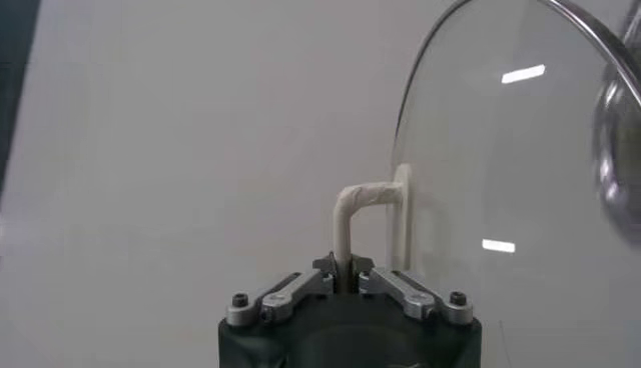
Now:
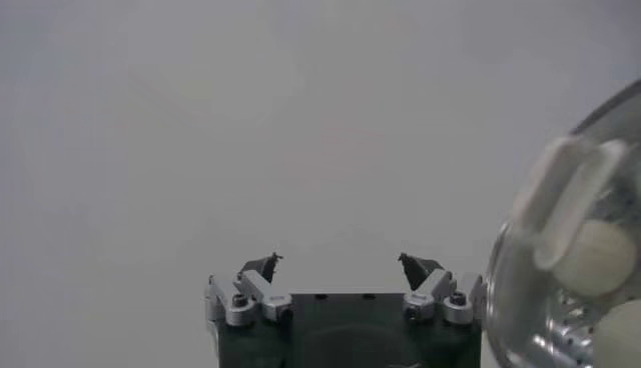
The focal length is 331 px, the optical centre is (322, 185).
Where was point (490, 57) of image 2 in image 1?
out of view
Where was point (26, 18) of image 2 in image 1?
[75, 121]
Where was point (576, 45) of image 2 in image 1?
out of view
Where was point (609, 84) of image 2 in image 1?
out of view
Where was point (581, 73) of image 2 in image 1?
out of view
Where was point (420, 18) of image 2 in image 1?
out of view
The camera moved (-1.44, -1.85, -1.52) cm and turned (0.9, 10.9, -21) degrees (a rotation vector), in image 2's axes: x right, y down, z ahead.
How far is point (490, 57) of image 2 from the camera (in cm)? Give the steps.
In image 1: out of view, so can't triangulate
Depth by eye ≈ 63.9 cm
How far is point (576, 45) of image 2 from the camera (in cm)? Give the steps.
In image 1: out of view, so can't triangulate
Depth by eye ≈ 64.4 cm
